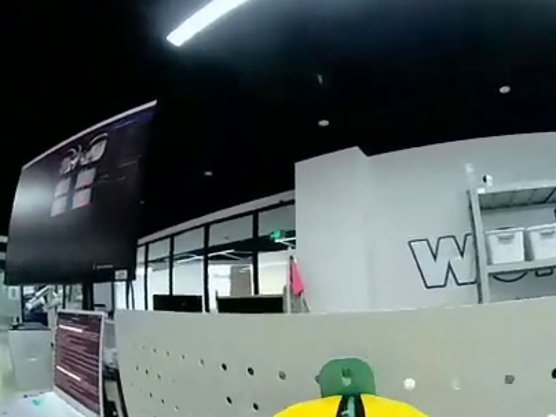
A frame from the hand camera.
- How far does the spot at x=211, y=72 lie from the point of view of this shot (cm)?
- 210 cm
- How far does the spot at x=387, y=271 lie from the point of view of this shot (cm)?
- 245 cm
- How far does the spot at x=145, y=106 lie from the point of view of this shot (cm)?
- 55 cm
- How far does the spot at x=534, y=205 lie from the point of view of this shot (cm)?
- 180 cm
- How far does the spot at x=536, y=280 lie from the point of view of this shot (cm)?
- 160 cm
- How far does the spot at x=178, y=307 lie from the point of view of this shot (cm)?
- 266 cm
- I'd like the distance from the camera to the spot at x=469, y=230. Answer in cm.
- 213 cm
